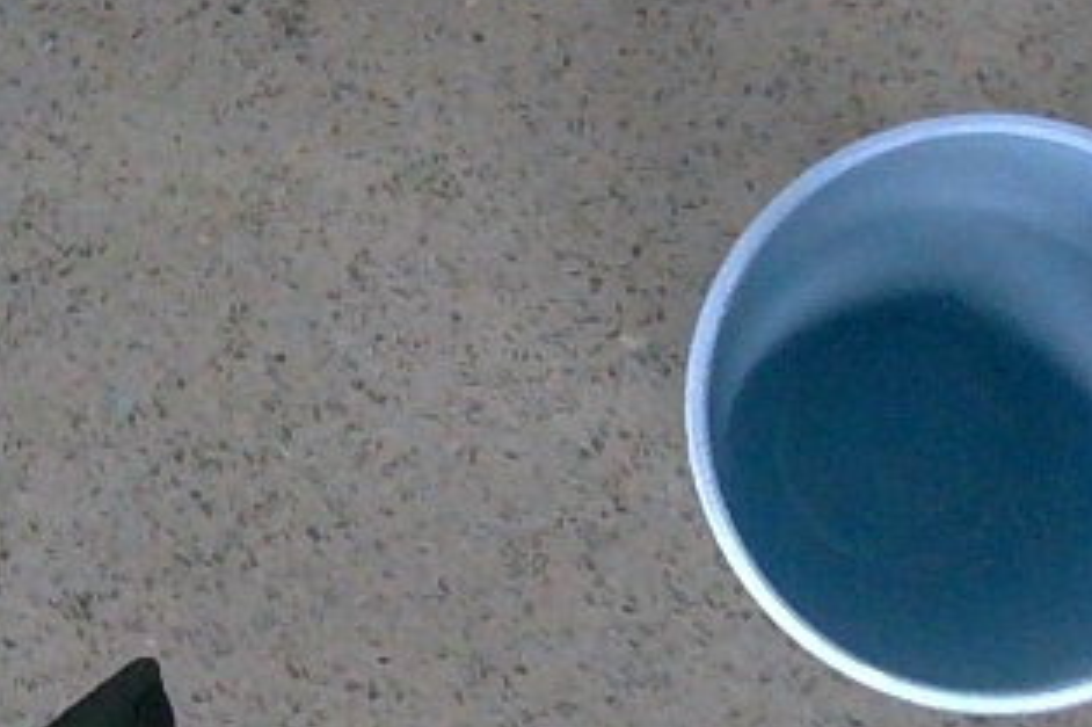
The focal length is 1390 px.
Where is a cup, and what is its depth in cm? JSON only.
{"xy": [996, 391], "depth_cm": 27.8}
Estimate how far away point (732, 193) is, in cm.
29.1
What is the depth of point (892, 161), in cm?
18.9
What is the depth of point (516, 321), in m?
0.29
